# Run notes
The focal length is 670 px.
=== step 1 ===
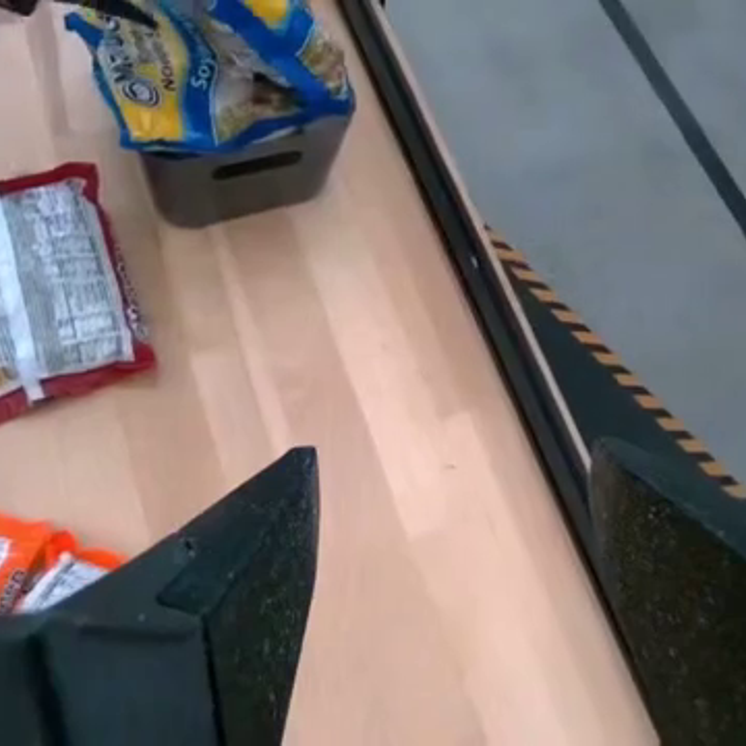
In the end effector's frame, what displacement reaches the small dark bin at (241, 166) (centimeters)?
Looks like 9.9 centimeters to the left, 2.7 centimeters up and 33.0 centimeters forward.
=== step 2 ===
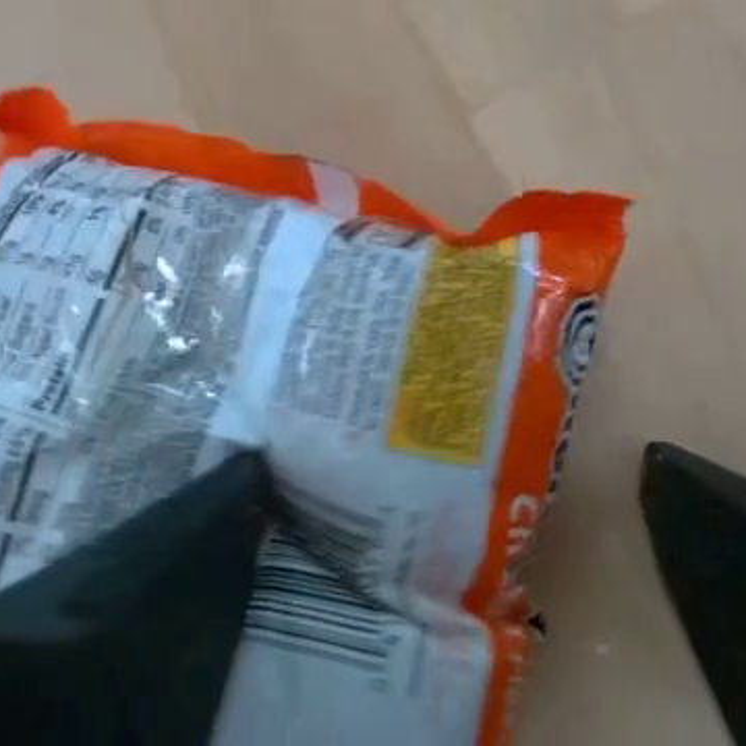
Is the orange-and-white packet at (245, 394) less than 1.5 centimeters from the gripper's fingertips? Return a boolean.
false
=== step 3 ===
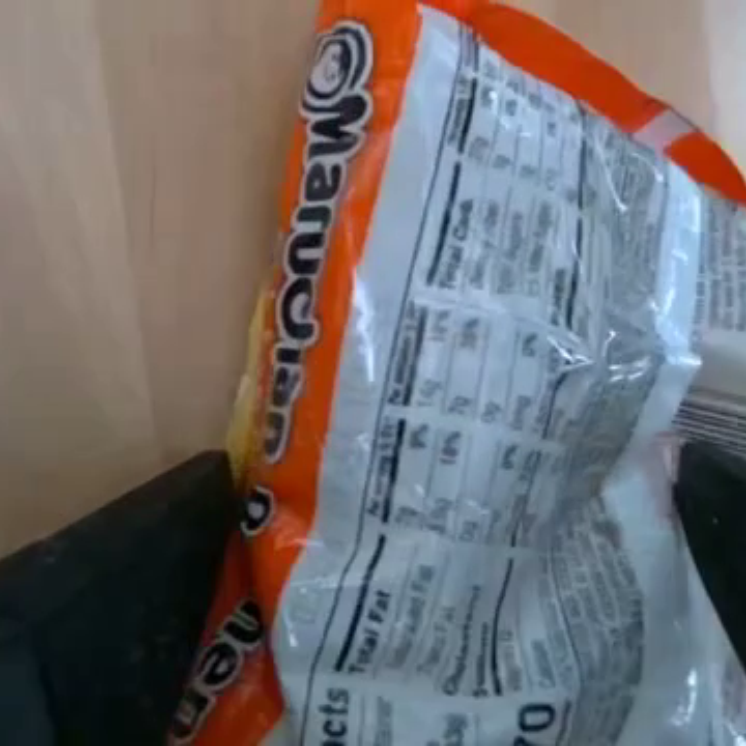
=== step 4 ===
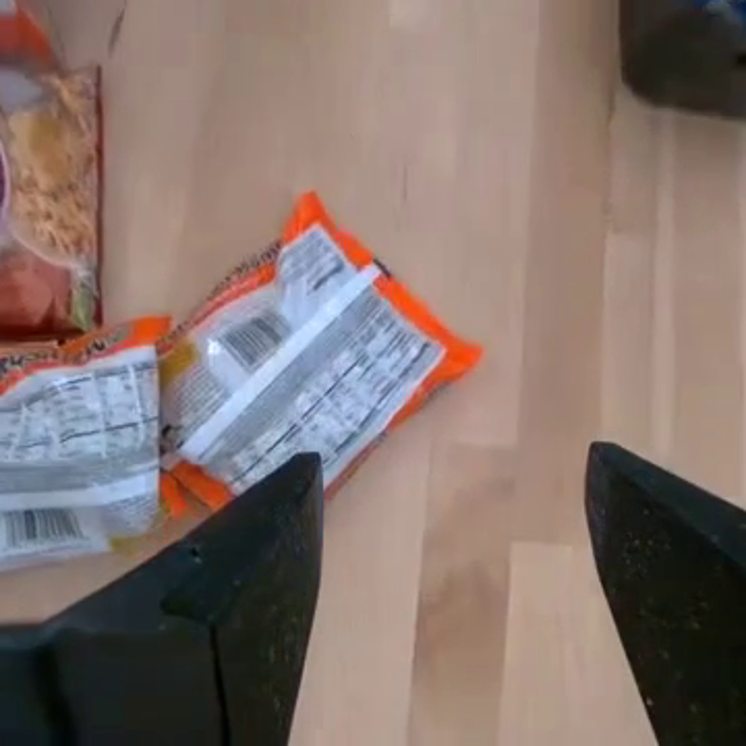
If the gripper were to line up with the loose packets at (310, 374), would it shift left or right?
From what I can see, left.
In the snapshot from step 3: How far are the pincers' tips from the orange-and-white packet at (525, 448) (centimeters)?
1.9 centimeters away.
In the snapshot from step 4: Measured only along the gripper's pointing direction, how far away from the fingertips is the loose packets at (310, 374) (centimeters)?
That'd be 19.5 centimeters.
